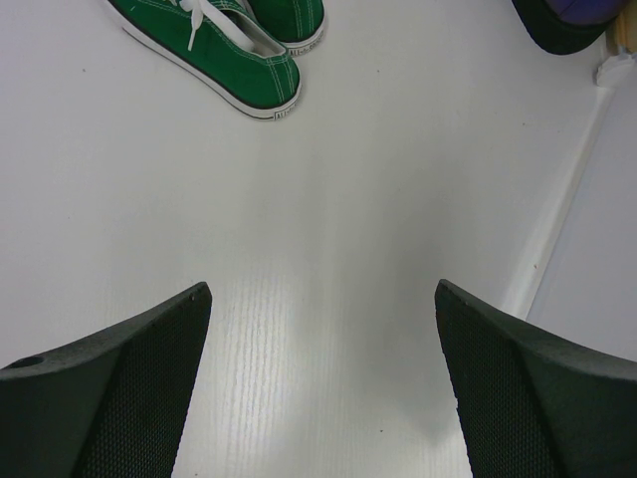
What depth would a depth sensor at the camera report for the point at (200, 267) in centimeters? Number only. -> 34.4
Estimate how far from the lens the point at (507, 169) is. [centimeters] Number only. -> 36.5
Work out how far the point at (103, 36) is from the camera's viewpoint. [centimeters] Number only. -> 37.5
From where this photo was taken, how far away is the point at (425, 162) in centimeters? Number only. -> 36.4
I want to know how far the point at (544, 111) is from the point at (425, 162). [centimeters] Number only. -> 13.2
Can you tell how far the point at (393, 218) is from the camera in centimeters? Number only. -> 35.5
What's the distance from my viewpoint to the point at (108, 255) in centimeters? Number only. -> 34.3
For this image, determine the depth of the point at (544, 111). [centimeters] Number only. -> 37.5
